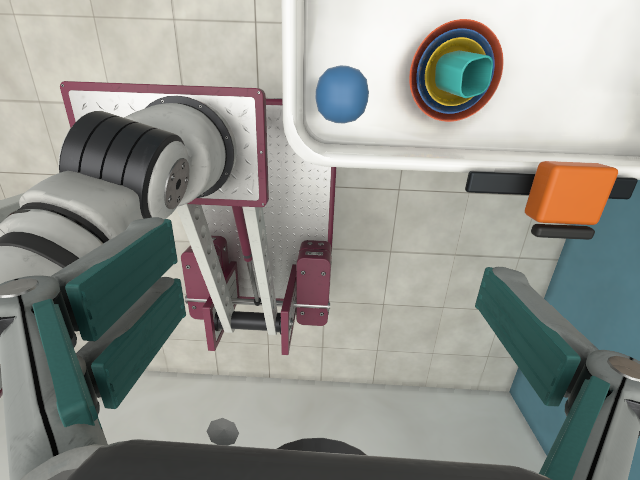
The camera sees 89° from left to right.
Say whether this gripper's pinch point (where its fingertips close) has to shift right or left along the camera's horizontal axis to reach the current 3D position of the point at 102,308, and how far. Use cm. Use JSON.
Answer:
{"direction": "left", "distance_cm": 6.2}

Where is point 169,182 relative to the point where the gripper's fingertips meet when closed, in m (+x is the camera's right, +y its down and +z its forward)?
(-0.181, -0.083, 0.256)

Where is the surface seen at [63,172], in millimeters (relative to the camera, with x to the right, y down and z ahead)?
(-271, -71, 346)

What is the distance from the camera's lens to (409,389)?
1.867 m

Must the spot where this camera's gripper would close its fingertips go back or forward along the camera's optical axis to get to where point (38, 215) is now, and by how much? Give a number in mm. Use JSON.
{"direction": "forward", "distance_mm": 155}

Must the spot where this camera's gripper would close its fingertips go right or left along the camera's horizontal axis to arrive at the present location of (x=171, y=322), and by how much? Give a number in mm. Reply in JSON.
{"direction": "left", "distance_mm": 62}

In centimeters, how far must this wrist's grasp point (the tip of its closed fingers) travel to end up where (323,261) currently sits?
100.5

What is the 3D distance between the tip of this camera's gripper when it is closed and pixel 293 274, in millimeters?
1124

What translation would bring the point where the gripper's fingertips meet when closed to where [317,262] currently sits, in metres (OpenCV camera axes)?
(-0.012, 0.063, 1.006)

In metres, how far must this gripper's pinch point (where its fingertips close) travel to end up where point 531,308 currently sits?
0.070

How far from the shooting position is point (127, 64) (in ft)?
4.163

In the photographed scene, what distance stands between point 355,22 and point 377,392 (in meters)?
1.794

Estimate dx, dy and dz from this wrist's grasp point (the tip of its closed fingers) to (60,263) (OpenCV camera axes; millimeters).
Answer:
(-221, 5, 144)

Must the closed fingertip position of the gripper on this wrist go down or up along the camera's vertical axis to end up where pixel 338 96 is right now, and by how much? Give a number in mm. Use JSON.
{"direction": "up", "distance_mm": 193}

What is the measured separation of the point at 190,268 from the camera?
1.169 metres

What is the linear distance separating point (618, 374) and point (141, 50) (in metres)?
1.580

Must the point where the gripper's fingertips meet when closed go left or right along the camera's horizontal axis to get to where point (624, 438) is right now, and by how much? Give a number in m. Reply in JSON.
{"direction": "right", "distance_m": 0.059}

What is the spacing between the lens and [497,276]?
0.120m

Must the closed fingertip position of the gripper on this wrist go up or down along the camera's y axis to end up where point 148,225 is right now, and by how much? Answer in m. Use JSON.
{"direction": "up", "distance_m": 0.020}

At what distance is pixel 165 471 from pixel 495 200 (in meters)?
1.617
